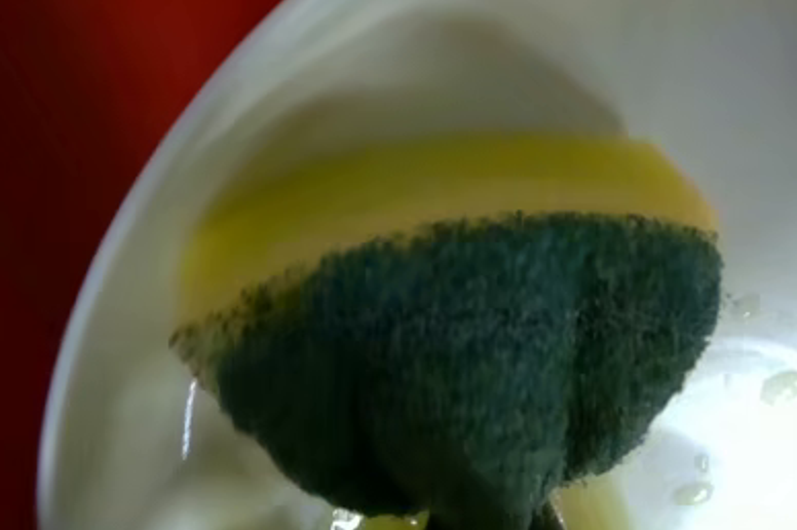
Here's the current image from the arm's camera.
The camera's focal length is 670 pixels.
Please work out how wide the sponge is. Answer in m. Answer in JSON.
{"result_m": 0.053}
